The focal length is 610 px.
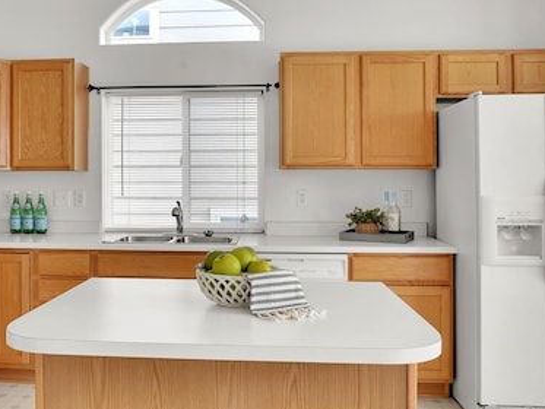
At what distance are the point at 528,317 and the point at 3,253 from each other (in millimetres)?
2911

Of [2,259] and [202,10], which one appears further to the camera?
[202,10]

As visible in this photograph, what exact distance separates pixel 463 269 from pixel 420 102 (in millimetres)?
1069

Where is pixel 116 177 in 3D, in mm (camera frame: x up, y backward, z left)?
(192, -4238, 1106)

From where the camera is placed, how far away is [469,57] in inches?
153

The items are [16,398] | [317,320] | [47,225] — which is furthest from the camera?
[47,225]

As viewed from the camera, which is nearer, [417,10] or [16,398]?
[16,398]

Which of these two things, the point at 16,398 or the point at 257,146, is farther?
the point at 257,146

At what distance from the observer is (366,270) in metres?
3.52

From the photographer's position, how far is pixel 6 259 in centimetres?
352

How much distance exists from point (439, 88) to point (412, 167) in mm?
509

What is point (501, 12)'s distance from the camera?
4.18 meters

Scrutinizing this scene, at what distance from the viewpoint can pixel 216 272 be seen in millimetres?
1676

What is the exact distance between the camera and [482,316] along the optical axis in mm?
3180

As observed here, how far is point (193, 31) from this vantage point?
4.27 m

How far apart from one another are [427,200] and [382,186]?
0.30m

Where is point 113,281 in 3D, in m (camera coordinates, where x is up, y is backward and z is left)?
(-0.28, -2.15, 0.57)

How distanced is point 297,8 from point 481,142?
65.7 inches

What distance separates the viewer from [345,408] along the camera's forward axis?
1.63 meters

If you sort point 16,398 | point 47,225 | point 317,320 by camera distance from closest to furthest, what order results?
point 317,320, point 16,398, point 47,225

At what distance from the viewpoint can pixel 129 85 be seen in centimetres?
413

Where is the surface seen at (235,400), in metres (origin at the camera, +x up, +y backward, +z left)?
(-0.53, -1.63, 0.10)

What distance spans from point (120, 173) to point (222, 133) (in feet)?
2.54
